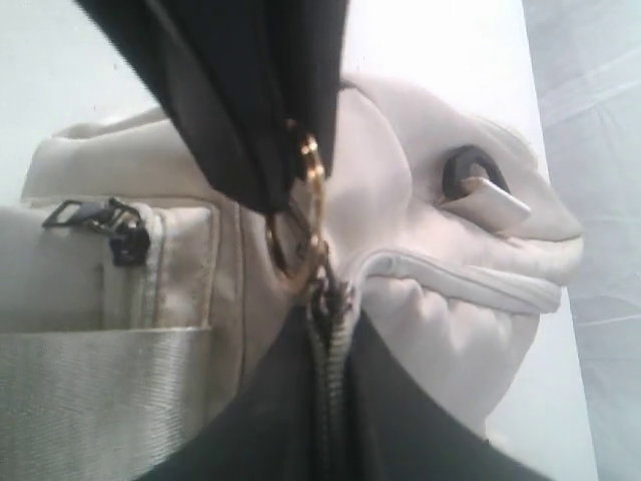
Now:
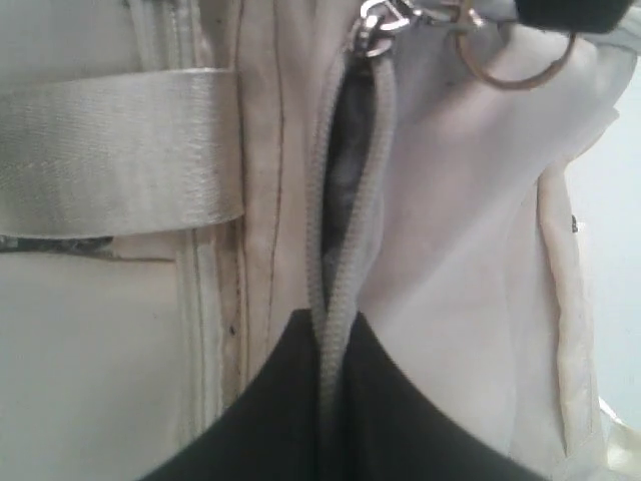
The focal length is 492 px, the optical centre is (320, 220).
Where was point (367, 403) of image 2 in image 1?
on the gripper
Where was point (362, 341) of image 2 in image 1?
on the gripper
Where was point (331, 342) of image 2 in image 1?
moved
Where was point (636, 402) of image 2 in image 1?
out of view
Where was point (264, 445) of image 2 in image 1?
on the gripper
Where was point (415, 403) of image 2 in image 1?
on the gripper
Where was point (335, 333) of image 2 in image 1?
moved
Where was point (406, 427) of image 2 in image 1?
on the gripper
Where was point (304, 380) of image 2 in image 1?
on the gripper
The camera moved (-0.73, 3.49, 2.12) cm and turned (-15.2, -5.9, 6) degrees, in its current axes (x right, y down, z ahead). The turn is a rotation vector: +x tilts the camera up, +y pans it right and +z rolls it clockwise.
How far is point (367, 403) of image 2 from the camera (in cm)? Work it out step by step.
Match in image 1: it moves with the camera, so can't triangulate
Estimated depth ~ 7.8 cm
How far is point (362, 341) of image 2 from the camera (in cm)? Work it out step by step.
Match in image 1: it moves with the camera, so can't triangulate
Estimated depth ~ 9.9 cm
